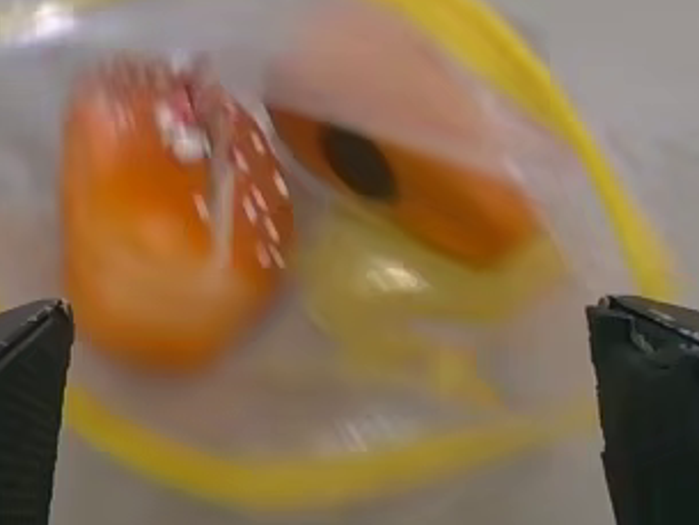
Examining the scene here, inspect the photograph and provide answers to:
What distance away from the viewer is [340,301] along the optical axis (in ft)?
0.61

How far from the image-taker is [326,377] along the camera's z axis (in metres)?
0.18

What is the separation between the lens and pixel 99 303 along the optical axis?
0.16 metres

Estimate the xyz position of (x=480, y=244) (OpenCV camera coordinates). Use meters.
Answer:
(0.026, -0.004, 0.186)

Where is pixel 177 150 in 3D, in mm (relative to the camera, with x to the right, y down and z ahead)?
(-33, -22, 171)

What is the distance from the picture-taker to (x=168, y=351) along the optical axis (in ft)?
0.54

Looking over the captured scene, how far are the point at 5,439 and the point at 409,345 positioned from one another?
0.389ft

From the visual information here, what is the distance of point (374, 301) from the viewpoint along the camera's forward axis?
18.8 cm

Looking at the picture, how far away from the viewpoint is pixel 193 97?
0.18 meters

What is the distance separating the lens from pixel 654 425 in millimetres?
87

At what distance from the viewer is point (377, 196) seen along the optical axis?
0.19 meters

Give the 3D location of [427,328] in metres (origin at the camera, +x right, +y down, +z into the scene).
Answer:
(0.015, 0.013, 0.187)

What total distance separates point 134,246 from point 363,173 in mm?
52

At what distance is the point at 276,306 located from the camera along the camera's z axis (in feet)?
0.60
